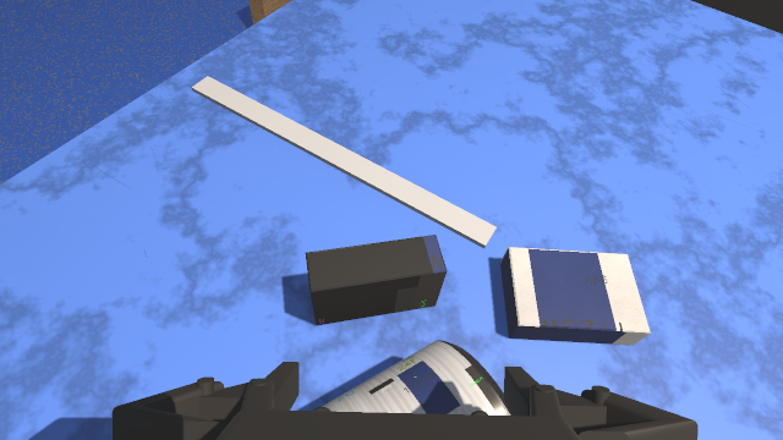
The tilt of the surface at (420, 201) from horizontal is 1 deg.
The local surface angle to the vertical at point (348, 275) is 90 deg.
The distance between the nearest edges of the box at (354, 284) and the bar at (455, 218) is 3.7 cm.
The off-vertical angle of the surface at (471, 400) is 86 deg.
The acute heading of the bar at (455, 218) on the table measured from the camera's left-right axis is 32 deg.
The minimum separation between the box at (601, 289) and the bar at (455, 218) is 1.4 cm.
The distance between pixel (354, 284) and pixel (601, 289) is 14.5 cm.
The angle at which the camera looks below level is 55 deg.
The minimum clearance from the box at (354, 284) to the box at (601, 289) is 4.3 cm.
